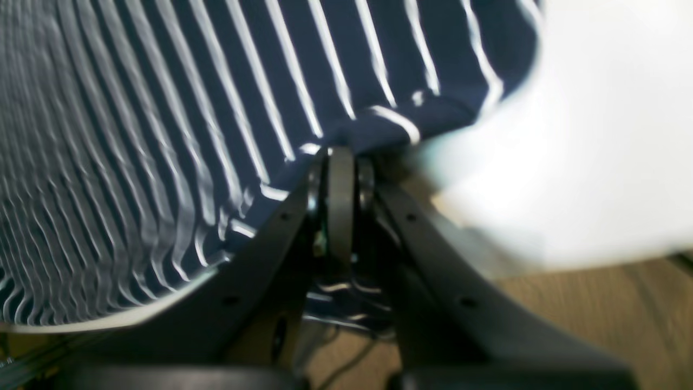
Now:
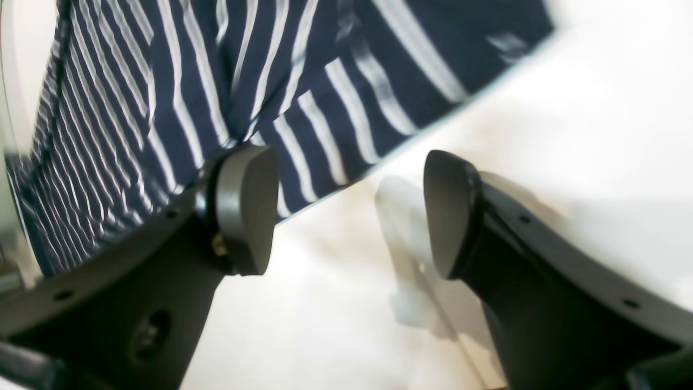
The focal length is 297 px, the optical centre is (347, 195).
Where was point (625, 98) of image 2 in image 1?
[607, 48]
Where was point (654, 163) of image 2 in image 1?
[610, 107]
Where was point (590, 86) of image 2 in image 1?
[585, 32]
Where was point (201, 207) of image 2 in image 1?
on the gripper
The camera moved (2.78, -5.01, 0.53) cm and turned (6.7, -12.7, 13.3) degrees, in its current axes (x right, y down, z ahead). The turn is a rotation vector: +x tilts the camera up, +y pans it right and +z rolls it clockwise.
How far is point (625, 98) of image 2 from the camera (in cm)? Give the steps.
In image 1: (607, 48)
Lens distortion: small
Corrected for the turn = (607, 48) rotated by (-6.7, 12.7, -13.3) degrees = (677, -12)
Parallax in y = -12 - 98 = -110 px
Pixels from centre = -12 - 195 = -207 px
Depth = (focal length × move down - pixels from centre × move ahead) / parallax = (297 × (-5.01) - (-207) × 0.53) / (-110) = (-1487.97 - (-109.71)) / (-110) = -1378.26 / (-110) = 12.5 cm
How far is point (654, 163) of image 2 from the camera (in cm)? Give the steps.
In image 1: (610, 107)
Lens distortion: small
Corrected for the turn = (610, 107) rotated by (-6.7, 12.7, -13.3) degrees = (708, 48)
Parallax in y = 48 - 163 = -115 px
Pixels from centre = 48 - 195 = -147 px
Depth = (focal length × move down - pixels from centre × move ahead) / parallax = (297 × (-5.01) - (-147) × 0.53) / (-115) = (-1487.97 - (-77.91)) / (-115) = -1410.06 / (-115) = 12.3 cm
